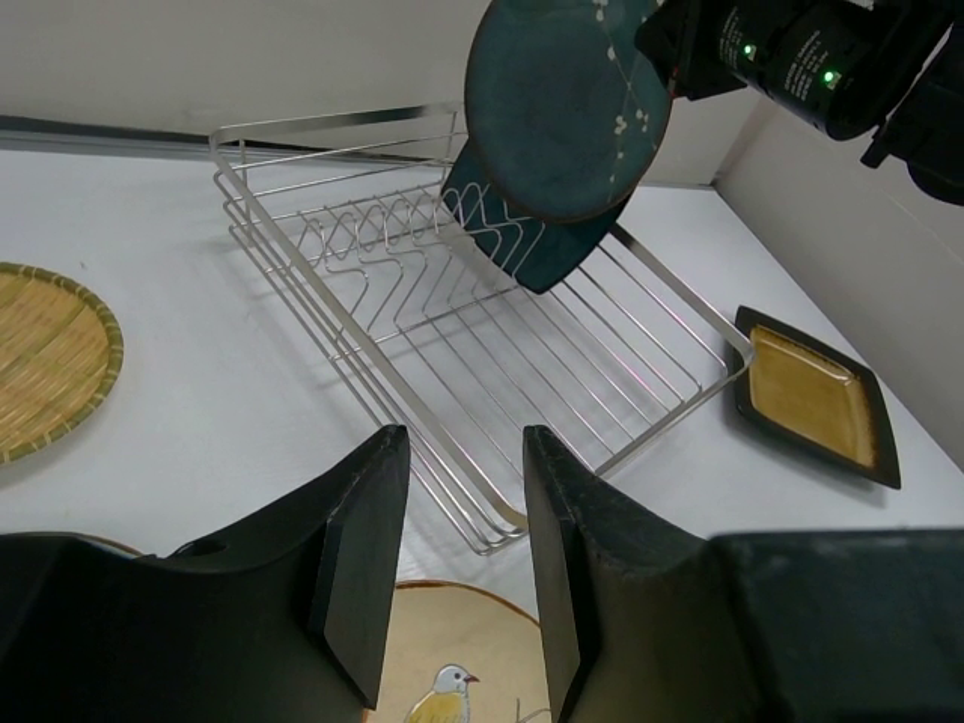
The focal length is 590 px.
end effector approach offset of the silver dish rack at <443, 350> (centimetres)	27.6
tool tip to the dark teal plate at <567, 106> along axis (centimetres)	38.1
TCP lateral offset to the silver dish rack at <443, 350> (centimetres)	left 3.3
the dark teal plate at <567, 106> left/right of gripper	right
